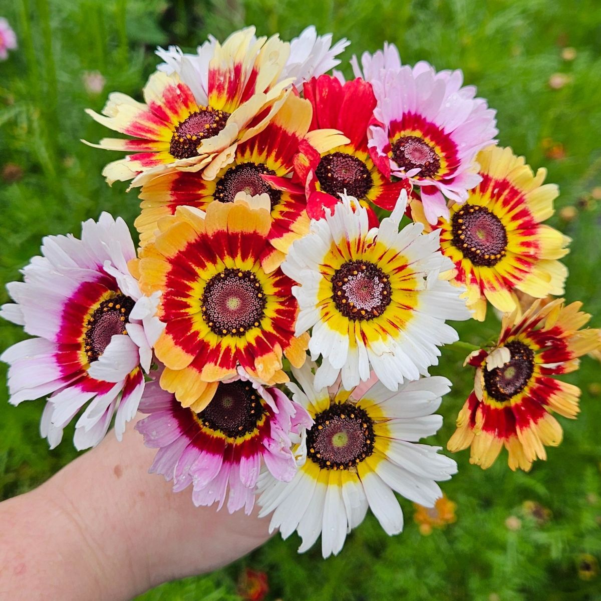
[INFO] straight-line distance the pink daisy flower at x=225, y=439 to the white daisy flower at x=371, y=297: 0.071 meters
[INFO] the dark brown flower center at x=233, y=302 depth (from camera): 0.253 meters
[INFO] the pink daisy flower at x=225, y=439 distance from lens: 0.257 meters
